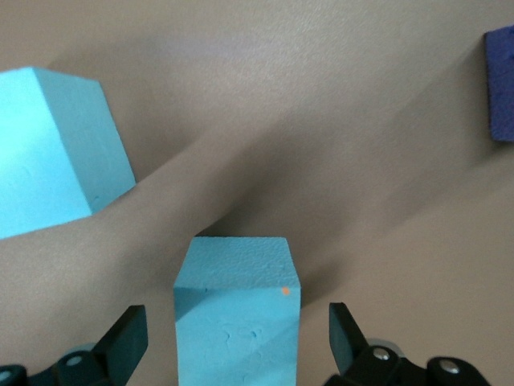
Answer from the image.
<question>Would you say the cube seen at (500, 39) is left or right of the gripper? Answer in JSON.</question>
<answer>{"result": "right"}</answer>
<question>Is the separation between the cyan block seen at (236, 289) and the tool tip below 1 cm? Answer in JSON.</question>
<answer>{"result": false}</answer>
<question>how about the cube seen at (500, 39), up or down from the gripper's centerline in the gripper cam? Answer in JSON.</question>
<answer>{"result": "up"}</answer>
